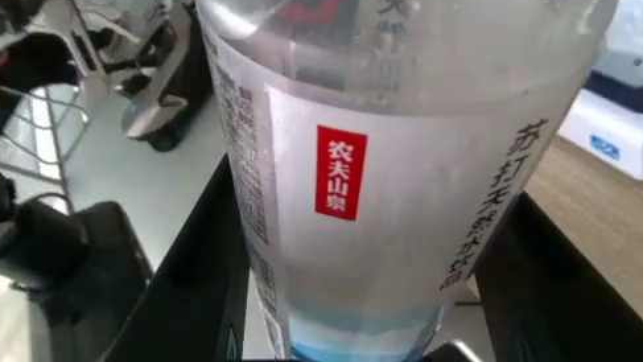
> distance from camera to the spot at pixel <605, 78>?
around 0.232 m
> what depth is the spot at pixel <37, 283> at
around 0.465 m
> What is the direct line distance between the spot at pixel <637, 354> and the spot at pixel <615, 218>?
around 0.229 m
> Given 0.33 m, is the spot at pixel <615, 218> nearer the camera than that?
yes
